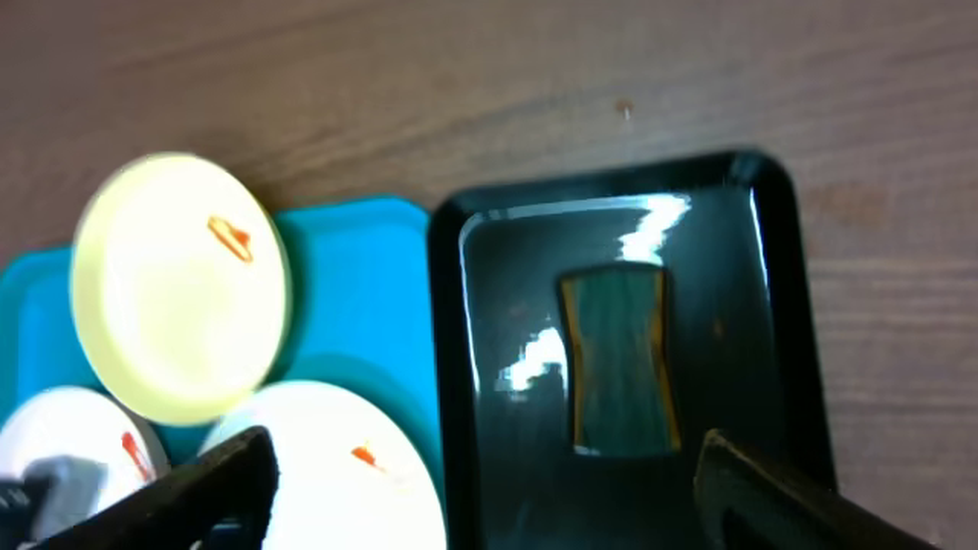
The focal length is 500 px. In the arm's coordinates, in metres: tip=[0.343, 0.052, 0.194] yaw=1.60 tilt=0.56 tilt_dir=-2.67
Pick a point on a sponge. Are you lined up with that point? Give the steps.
Sponge: at (621, 362)
Where the gripper would land: (574, 358)
Offset right in the picture ~ 0.026 m
Offset up in the picture ~ -0.001 m
Picture right, in the arm's axes = (cos(yaw), sin(yaw)) = (cos(1.60), sin(1.60)) = (-0.029, 1.000)
Picture up, in the arm's axes = (-sin(yaw), cos(yaw)) = (-1.000, -0.029)
Move = offset right * picture right + offset up * picture up = 0.026 * (-0.029, 1.000) + (-0.001) * (-1.000, -0.029) = (0.000, 0.026) m
Goal = tip + move = (0.343, 0.052) + (0.000, 0.026) = (0.343, 0.078) m
Length of the move = sqrt(0.000**2 + 0.026**2) = 0.026 m
Lined up (within 0.02 m)? 0.026 >= 0.02, so no
